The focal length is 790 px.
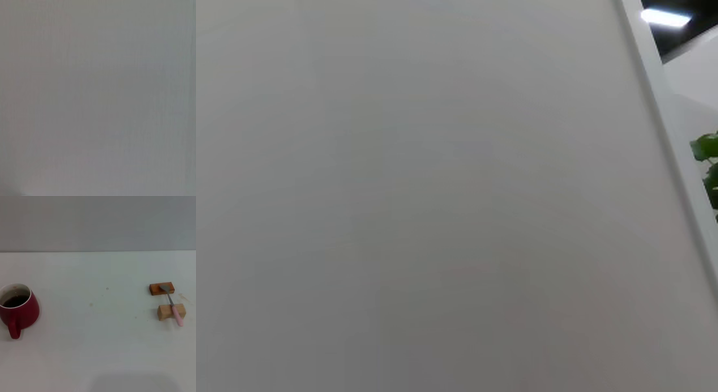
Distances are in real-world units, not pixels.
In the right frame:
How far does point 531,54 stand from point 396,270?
0.233 m

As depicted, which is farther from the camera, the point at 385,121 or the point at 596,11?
the point at 596,11

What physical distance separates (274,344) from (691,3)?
3.010 m

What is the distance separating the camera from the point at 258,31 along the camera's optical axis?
1.512 feet

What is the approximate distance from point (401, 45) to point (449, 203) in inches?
4.32

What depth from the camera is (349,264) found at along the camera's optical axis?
461mm

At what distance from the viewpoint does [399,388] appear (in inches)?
18.19

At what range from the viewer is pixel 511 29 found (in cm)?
61.9

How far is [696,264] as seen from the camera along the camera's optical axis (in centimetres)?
71.3

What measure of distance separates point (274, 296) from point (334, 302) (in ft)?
0.127

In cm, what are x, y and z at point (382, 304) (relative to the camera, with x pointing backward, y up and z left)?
(-47.0, -6.5, 4.5)

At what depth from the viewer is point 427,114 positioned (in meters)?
0.535

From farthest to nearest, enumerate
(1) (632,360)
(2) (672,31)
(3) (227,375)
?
1. (2) (672,31)
2. (1) (632,360)
3. (3) (227,375)

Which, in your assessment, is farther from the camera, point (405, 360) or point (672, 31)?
point (672, 31)

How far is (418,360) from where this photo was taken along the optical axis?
0.477 metres

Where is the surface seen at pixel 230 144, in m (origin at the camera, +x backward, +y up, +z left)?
(-0.429, 0.028, 0.124)

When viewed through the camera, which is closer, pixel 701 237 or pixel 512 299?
pixel 512 299

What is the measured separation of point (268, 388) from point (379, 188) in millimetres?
144

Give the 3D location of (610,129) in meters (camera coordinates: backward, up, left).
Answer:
(-0.674, 0.055, -0.128)

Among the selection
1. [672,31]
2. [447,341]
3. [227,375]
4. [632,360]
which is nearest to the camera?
[227,375]

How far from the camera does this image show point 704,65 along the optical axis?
2911mm

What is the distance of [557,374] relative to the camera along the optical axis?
559 millimetres
